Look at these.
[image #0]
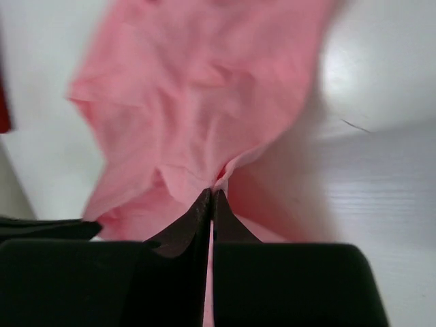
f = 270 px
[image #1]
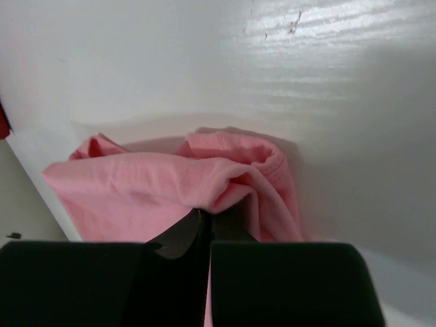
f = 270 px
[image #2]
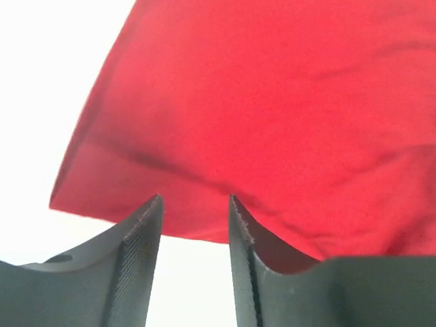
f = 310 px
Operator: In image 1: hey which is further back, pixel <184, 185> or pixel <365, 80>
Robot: Pixel <184, 185>
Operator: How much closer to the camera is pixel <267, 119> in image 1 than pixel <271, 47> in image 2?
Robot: 6.3 inches
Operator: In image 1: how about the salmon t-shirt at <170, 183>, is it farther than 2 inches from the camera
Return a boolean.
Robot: True
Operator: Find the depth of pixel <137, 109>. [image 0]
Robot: 9.9 inches
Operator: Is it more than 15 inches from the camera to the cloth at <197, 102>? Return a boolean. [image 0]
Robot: False
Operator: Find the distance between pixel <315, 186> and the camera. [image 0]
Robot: 7.3 inches
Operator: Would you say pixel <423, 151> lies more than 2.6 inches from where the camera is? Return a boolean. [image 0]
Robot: True
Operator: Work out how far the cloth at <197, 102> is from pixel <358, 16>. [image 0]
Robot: 4.4 inches
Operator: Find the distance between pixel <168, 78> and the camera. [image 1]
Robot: 5.4 inches
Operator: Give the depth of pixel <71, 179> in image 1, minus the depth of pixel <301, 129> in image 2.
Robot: -3.5 inches
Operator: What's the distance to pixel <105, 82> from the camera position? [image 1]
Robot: 7.0 inches
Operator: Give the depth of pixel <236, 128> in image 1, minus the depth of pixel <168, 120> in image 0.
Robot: -4.1 inches
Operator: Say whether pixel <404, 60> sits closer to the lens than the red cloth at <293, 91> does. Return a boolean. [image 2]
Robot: False
